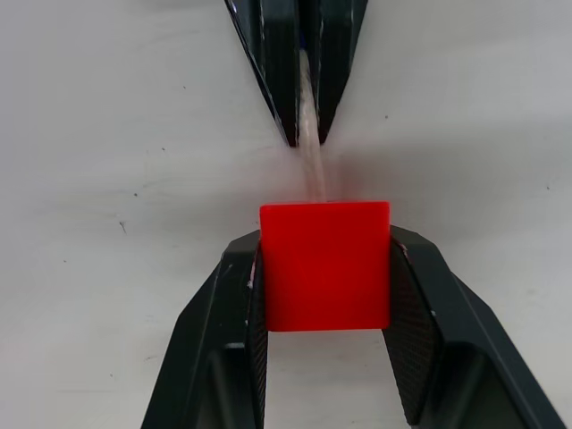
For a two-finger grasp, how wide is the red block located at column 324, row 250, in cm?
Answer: 2.8 centimeters
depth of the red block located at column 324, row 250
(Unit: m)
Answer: 0.078 meters
